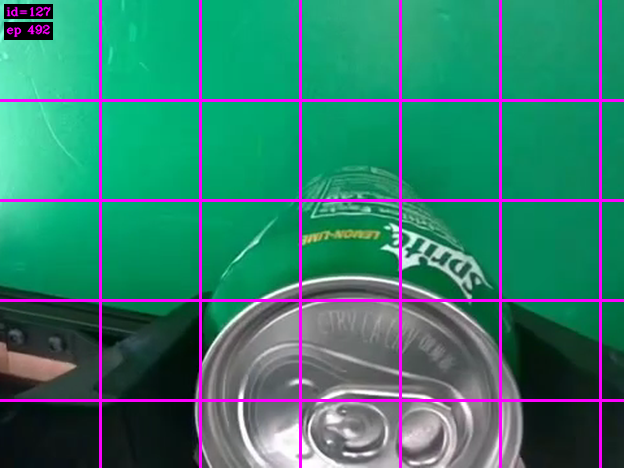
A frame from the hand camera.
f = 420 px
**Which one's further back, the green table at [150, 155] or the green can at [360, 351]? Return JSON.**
{"answer": "green table"}

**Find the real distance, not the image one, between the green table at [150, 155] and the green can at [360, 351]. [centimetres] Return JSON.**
{"answer_cm": 15.1}

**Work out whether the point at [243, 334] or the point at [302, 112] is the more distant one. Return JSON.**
{"answer": "point at [302, 112]"}

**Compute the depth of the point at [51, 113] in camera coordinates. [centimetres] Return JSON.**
{"answer_cm": 18.5}

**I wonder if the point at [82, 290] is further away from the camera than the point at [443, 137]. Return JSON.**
{"answer": true}

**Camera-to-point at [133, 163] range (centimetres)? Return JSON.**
{"answer_cm": 18.7}

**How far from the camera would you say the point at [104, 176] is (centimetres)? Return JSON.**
{"answer_cm": 19.0}

